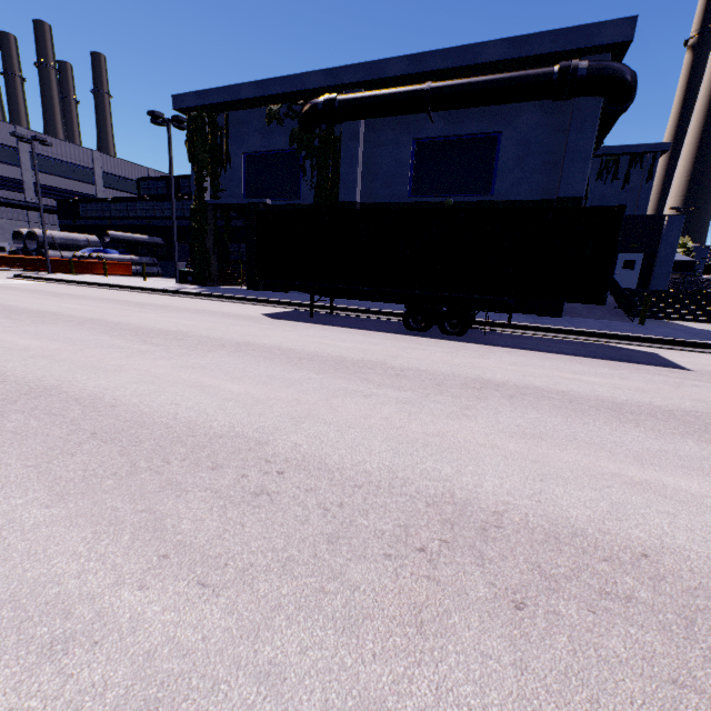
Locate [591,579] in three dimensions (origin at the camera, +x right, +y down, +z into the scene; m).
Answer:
(1.37, 1.30, 2.06)

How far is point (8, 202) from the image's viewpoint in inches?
1506

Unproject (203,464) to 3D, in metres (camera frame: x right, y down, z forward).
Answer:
(-1.28, 0.92, 2.99)

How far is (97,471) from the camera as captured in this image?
9.22 feet

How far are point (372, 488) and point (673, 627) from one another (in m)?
1.82

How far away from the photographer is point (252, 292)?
19.6 metres

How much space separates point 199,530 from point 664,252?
32639 mm

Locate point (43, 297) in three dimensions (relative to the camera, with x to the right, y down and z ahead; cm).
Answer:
(-1232, -231, 1405)

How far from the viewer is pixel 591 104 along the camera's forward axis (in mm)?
13742

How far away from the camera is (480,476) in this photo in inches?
121

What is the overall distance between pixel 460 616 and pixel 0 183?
57.3 m

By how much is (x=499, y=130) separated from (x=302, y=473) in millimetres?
17841

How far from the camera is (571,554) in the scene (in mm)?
2236

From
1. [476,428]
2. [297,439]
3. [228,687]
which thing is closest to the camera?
[228,687]

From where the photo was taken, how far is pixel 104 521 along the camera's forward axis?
7.48 feet

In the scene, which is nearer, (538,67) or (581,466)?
(581,466)

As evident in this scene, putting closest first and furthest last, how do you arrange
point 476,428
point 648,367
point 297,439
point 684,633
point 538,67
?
point 684,633 → point 297,439 → point 476,428 → point 648,367 → point 538,67

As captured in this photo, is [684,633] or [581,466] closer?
[684,633]

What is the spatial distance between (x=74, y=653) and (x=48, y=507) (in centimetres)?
125

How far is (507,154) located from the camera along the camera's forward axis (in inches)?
612

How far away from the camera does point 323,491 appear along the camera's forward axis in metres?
2.73

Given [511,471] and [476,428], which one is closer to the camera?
[511,471]

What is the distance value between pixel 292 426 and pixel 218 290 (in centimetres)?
1784
